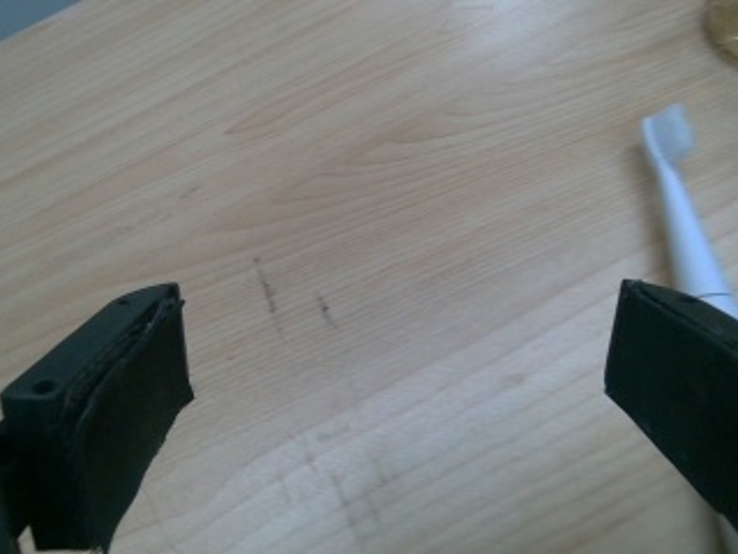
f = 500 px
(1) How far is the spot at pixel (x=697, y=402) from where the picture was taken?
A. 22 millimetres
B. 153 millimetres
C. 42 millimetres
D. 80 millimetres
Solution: D. 80 millimetres
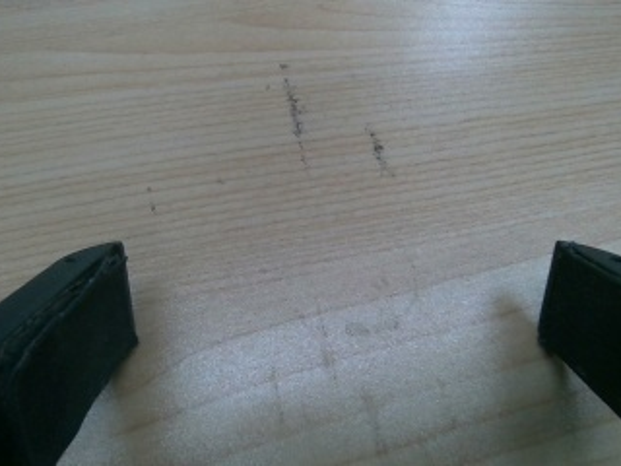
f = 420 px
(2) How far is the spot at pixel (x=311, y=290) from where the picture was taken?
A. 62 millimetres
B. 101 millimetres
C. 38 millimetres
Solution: B. 101 millimetres
